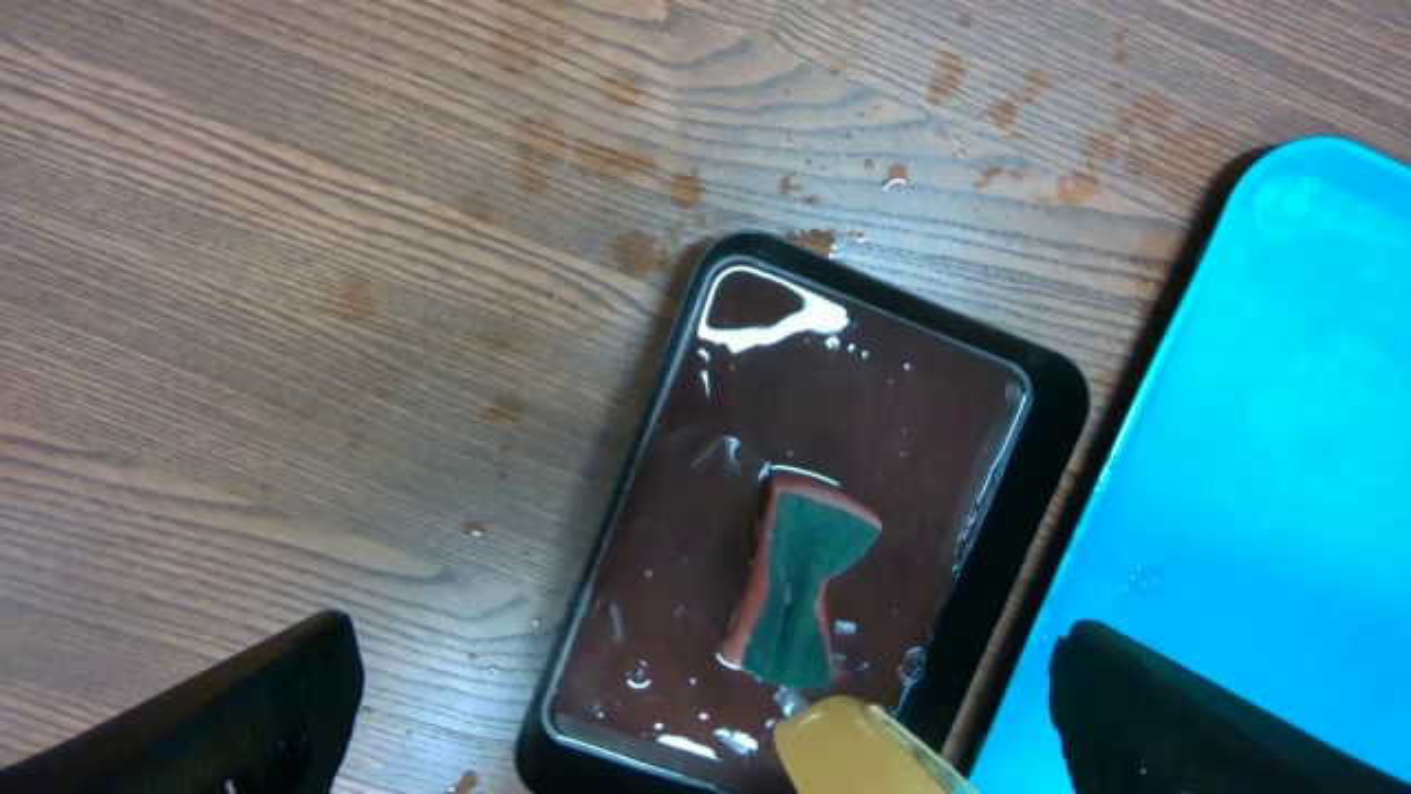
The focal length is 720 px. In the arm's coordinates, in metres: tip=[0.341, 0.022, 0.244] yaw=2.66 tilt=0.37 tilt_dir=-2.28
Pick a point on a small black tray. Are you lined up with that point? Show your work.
Small black tray: pixel (1050, 437)
Spot straight below the gripper: (660, 419)
Error right in the picture ≈ 0.180 m
Error up in the picture ≈ -0.006 m
Picture right, in the arm's axes = (cos(yaw), sin(yaw)) = (cos(2.66), sin(2.66)) = (-0.886, 0.463)
Picture up, in the arm's axes = (-sin(yaw), cos(yaw)) = (-0.463, -0.886)
Move = error right · picture right + error up · picture up = 0.180 · (-0.886, 0.463) + (-0.006) · (-0.463, -0.886) = (-0.157, 0.089) m
Goal = tip + move = (0.341, 0.022) + (-0.157, 0.089) = (0.184, 0.111) m
Distance to move = √((-0.157)² + 0.089²) = 0.180 m
Lined up (within 0.02 m)? 0.180 ≥ 0.02, so no
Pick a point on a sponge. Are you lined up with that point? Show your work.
Sponge: pixel (821, 530)
Spot straight below the gripper: (660, 419)
Error right in the picture ≈ 0.072 m
Error up in the picture ≈ -0.048 m
Picture right, in the arm's axes = (cos(yaw), sin(yaw)) = (cos(2.66), sin(2.66)) = (-0.886, 0.463)
Picture up, in the arm's axes = (-sin(yaw), cos(yaw)) = (-0.463, -0.886)
Move = error right · picture right + error up · picture up = 0.072 · (-0.886, 0.463) + (-0.048) · (-0.463, -0.886) = (-0.042, 0.076) m
Goal = tip + move = (0.341, 0.022) + (-0.042, 0.076) = (0.299, 0.098) m
Distance to move = √((-0.042)² + 0.076²) = 0.087 m
Lined up (within 0.02 m)? 0.087 ≥ 0.02, so no
